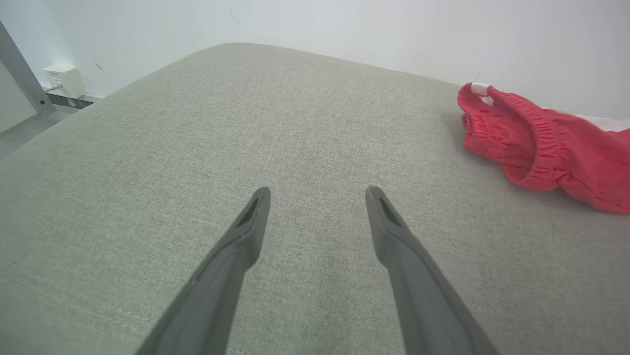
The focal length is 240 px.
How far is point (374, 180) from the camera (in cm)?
20.6
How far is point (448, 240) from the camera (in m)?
0.178
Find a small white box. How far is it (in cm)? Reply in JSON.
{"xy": [62, 74], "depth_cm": 69.5}
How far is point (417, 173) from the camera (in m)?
0.215
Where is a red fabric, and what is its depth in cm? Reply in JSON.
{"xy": [552, 151], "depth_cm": 19.2}
